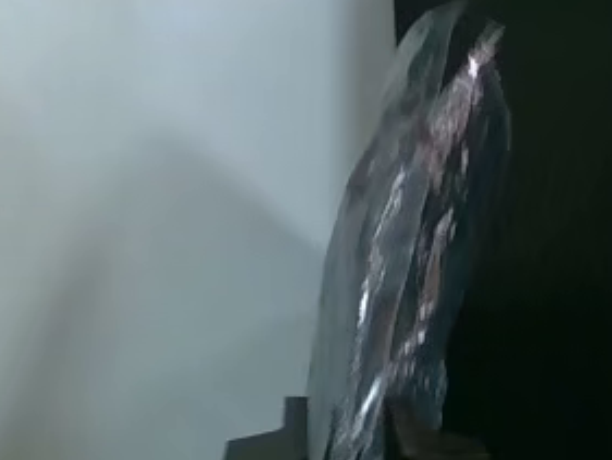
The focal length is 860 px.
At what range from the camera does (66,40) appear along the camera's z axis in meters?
0.332

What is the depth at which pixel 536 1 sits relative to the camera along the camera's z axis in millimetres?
377

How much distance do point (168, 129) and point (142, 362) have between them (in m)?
0.096

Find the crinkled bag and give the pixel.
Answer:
(397, 312)

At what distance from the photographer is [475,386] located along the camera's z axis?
350 mm

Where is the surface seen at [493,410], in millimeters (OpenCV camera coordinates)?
(72, 68, 339)

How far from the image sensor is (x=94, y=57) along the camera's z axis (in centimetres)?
33.7

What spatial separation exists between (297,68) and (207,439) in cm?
17.8

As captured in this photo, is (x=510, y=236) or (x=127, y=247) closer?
(x=127, y=247)

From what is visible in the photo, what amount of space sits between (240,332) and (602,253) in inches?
5.43

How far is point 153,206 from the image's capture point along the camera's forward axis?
13.00 inches

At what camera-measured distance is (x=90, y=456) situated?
28.4cm

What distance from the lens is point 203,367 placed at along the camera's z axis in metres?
0.319

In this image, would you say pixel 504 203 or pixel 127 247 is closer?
pixel 127 247

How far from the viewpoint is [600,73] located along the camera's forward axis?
0.337 metres

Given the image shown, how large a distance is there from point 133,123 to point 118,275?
0.209 feet

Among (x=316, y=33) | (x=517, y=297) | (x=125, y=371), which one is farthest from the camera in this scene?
(x=316, y=33)

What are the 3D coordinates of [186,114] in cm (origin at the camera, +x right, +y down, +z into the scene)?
(-5.0, -4.8, 35.5)
